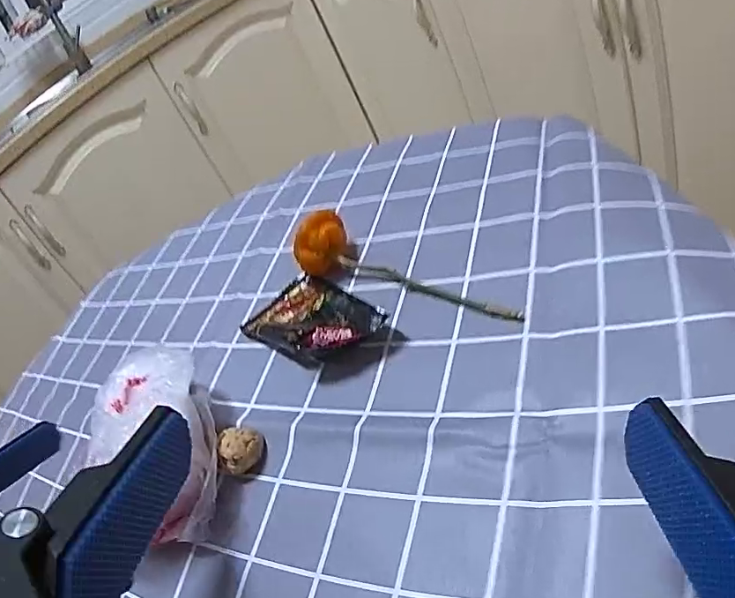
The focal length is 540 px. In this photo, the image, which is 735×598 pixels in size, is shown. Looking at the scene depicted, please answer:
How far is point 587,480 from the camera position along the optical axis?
17.5cm

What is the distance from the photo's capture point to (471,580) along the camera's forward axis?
16.9 centimetres

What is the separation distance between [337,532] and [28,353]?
1200mm

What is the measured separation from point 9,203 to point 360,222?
1.003 meters

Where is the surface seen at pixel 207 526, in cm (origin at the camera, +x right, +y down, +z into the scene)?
(-7.5, 10.6, 23.1)

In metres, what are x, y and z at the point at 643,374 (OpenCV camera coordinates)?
(0.107, 0.031, 0.192)

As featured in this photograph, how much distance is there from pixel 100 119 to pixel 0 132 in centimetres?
56.2

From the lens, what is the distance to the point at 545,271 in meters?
0.250

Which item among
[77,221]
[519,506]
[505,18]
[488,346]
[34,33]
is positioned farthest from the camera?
[34,33]

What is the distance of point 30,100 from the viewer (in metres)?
1.349

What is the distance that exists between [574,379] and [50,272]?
1.189m

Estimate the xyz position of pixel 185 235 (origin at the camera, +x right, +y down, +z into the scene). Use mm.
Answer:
(-153, -51, 437)

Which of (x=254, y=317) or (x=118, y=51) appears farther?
(x=118, y=51)

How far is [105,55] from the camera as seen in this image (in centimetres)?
126.0

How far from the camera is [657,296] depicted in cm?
21.1

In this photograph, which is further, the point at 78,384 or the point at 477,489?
the point at 78,384

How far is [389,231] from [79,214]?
3.317ft

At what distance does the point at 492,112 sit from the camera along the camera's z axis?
105.7cm

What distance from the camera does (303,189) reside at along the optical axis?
40.3 cm

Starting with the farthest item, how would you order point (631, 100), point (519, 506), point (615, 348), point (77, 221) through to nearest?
1. point (77, 221)
2. point (631, 100)
3. point (615, 348)
4. point (519, 506)

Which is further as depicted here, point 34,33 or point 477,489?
point 34,33

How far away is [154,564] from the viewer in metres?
0.226

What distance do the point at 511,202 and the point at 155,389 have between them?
0.695 ft
